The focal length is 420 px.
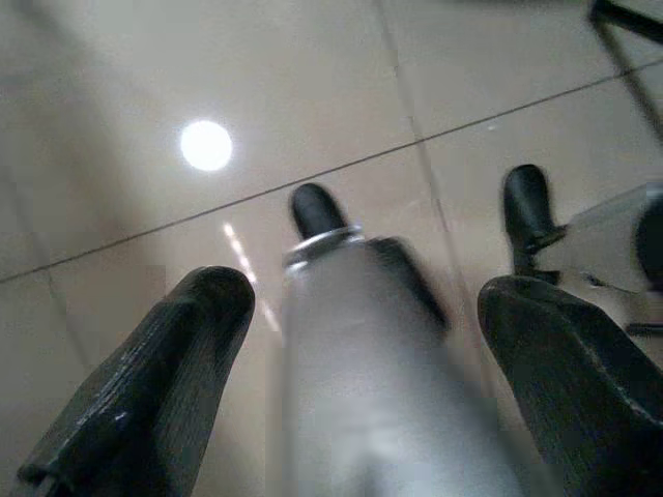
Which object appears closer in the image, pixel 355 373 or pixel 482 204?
pixel 355 373

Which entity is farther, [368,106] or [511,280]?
[368,106]

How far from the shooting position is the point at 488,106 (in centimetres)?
58.8

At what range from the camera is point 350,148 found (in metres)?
0.590

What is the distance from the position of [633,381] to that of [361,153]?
1.810 ft

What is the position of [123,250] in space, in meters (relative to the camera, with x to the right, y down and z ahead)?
(-0.297, 0.002, 0.589)

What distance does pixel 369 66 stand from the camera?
0.577 m

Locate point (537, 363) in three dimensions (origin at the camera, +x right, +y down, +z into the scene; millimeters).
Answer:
(39, 23, 83)

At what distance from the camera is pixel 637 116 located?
0.600 meters

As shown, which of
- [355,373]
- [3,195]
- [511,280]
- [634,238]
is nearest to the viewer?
[511,280]

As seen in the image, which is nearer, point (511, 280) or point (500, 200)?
point (511, 280)

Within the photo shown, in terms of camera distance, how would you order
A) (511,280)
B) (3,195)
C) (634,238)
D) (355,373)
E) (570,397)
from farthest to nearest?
(3,195) → (634,238) → (355,373) → (511,280) → (570,397)

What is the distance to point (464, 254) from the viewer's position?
60.9 cm

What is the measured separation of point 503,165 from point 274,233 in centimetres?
33.8

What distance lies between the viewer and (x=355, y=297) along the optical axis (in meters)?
0.179

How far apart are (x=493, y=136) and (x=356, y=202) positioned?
21.3 cm

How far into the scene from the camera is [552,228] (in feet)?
1.908

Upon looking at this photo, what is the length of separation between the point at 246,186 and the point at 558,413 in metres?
0.549

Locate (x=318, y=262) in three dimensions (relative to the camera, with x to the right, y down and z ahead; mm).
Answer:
(-10, 8, 241)

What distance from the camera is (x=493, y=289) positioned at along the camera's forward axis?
0.333 feet

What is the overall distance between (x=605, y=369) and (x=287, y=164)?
55.0 centimetres

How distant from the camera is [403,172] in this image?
59.7cm

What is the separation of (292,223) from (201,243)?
0.430 ft
